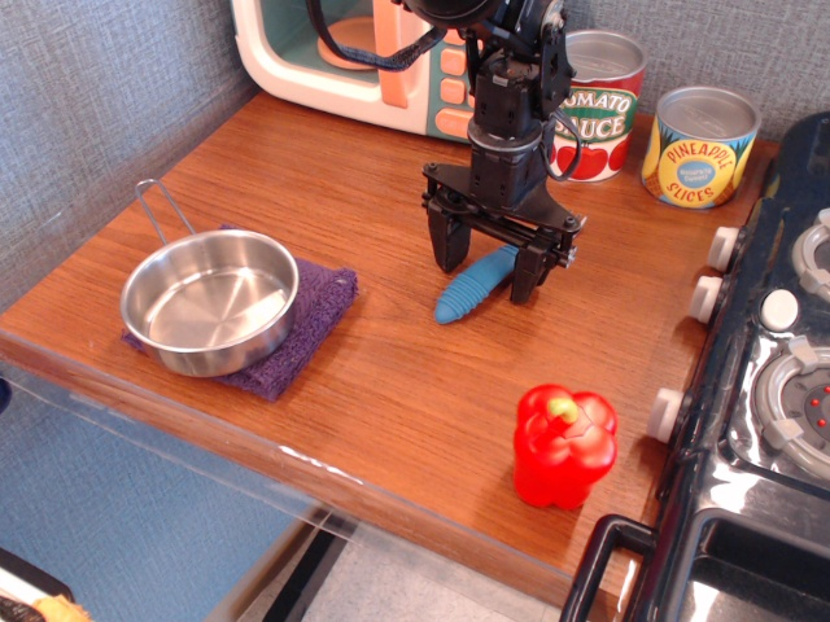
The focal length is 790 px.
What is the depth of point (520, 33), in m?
0.35
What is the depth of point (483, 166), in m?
0.43
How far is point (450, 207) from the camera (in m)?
0.47
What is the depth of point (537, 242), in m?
0.45
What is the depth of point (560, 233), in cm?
45.4
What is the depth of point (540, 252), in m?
0.45
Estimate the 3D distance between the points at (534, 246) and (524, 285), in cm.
3.2
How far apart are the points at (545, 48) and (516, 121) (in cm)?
4.4
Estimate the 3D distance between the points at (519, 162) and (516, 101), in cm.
3.8
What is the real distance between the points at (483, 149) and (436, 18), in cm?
10.9
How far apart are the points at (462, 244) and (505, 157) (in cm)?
9.9
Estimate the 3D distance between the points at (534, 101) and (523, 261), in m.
0.09
